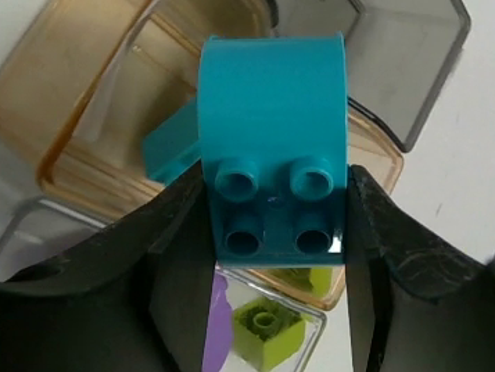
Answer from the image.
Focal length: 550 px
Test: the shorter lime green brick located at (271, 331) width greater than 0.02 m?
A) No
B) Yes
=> B) Yes
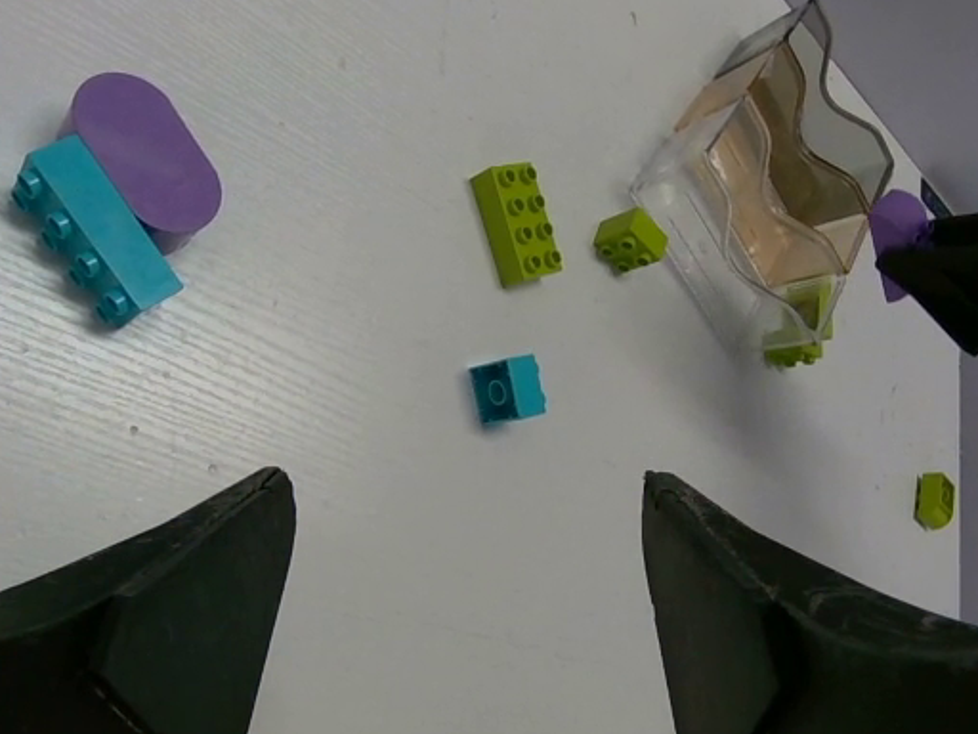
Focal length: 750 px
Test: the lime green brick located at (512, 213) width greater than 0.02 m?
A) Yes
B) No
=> A) Yes
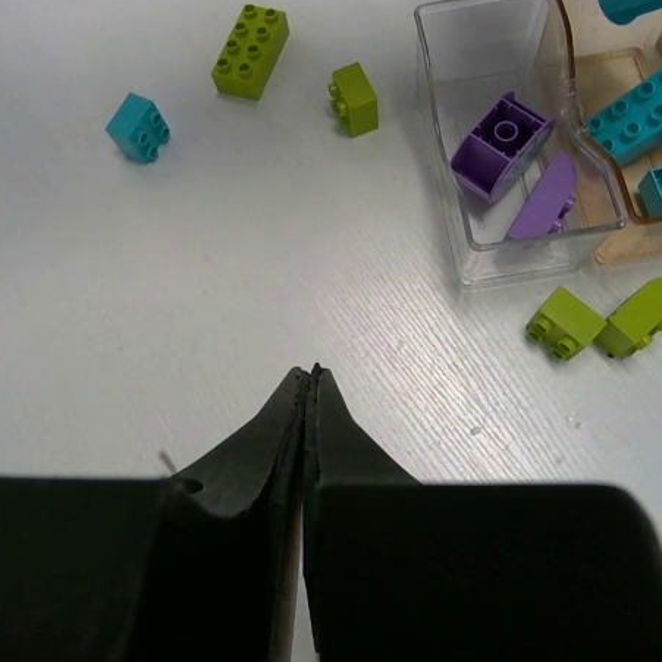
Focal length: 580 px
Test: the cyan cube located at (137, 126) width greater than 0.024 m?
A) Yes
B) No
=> A) Yes
